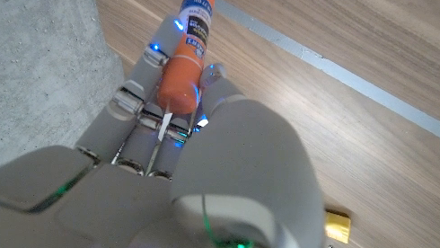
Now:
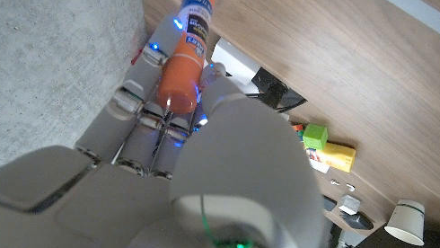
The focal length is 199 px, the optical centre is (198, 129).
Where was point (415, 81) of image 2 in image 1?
[401, 163]
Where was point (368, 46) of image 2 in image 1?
[349, 129]
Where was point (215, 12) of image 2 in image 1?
hidden
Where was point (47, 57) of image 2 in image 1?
[11, 139]
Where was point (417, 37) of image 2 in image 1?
[396, 126]
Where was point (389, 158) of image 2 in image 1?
[388, 233]
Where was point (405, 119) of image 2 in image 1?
[398, 197]
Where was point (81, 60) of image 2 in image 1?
[53, 135]
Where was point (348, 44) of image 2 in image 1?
[329, 126]
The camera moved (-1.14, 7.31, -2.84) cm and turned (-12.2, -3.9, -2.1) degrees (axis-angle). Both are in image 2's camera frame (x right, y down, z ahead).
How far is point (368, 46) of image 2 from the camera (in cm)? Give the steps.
Match in image 1: (349, 129)
Lens distortion: small, but non-square pixels can throw off triangulation
Estimated depth ≈ 34.3 cm
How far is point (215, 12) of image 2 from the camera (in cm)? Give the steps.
Match in image 1: hidden, so can't triangulate
Estimated depth ≈ 47.5 cm
